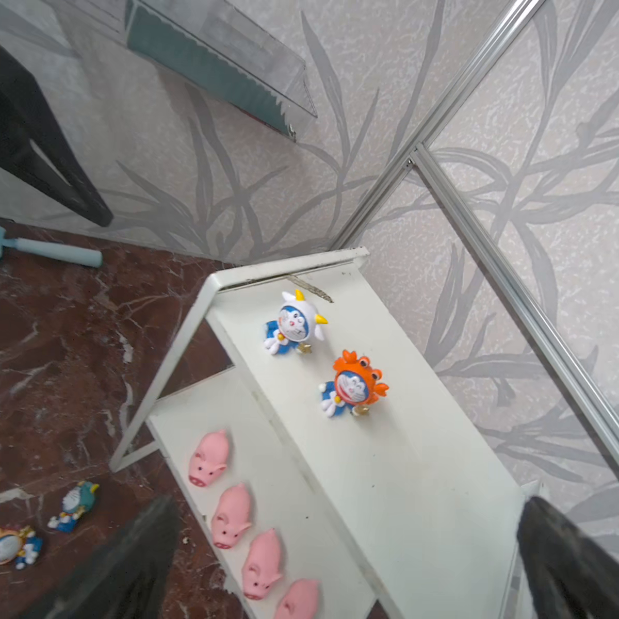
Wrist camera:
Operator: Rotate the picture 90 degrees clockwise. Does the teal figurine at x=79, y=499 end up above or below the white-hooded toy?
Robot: Above.
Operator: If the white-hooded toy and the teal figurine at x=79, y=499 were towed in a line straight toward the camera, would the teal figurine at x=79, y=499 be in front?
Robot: No.
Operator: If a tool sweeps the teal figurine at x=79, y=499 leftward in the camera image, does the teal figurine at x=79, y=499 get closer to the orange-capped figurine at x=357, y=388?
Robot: No.
